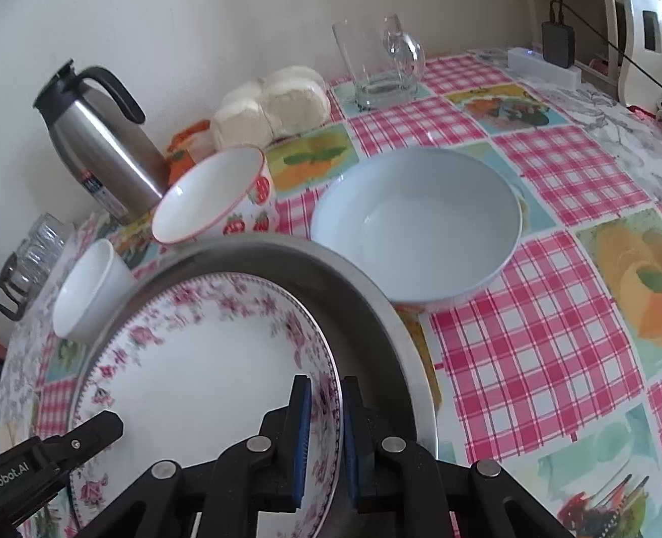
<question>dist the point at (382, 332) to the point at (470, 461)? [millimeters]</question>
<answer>Close to 86 mm.</answer>
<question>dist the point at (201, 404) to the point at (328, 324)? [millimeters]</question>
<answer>Close to 89 mm.</answer>
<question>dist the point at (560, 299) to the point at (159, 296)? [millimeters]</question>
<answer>Close to 252 mm.</answer>
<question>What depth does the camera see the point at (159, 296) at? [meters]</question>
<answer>0.176 m.</answer>
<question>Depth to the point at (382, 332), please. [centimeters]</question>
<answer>Roughly 11.8 cm from the viewpoint.</answer>
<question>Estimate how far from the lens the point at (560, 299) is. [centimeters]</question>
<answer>It's 15.2 cm away.</answer>
